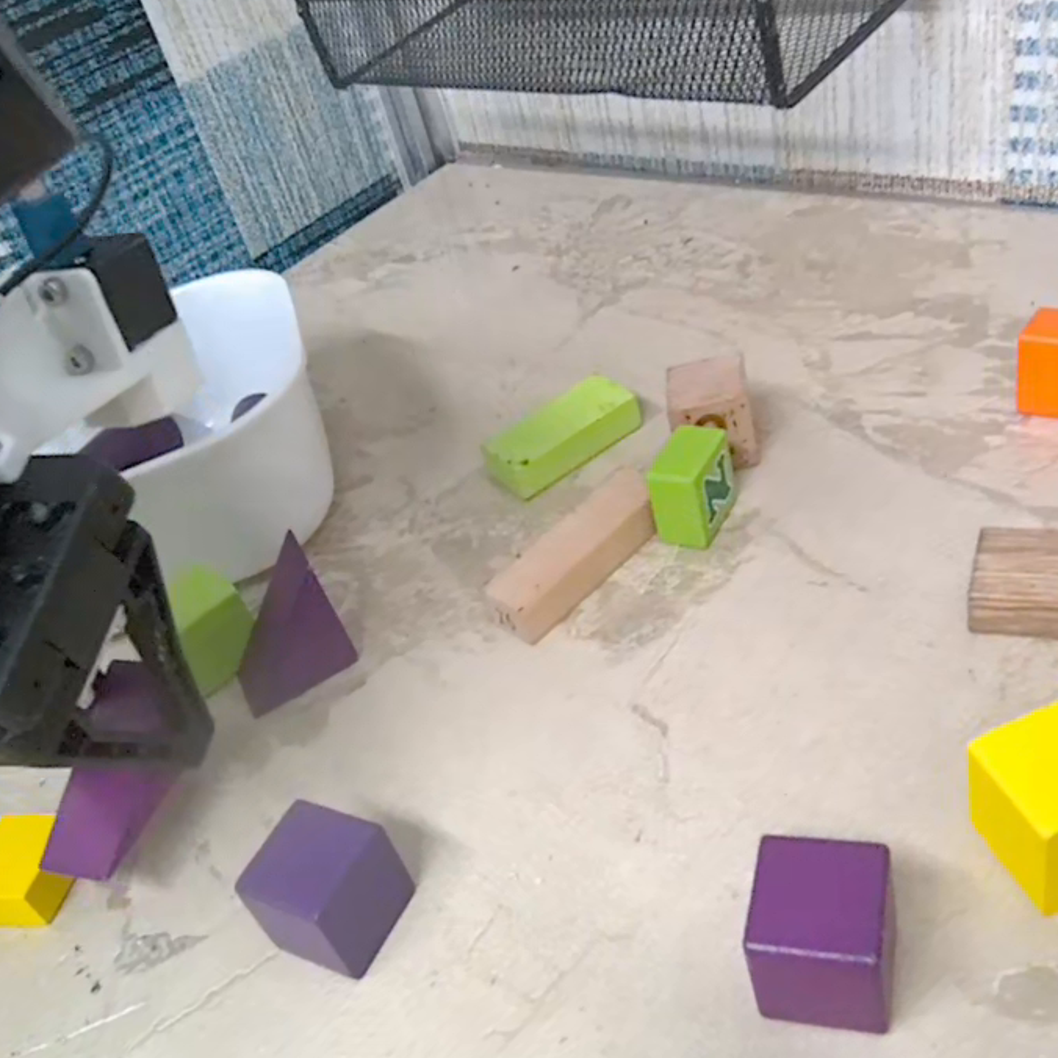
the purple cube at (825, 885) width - 3.1cm.
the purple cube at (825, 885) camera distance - 23.7cm.
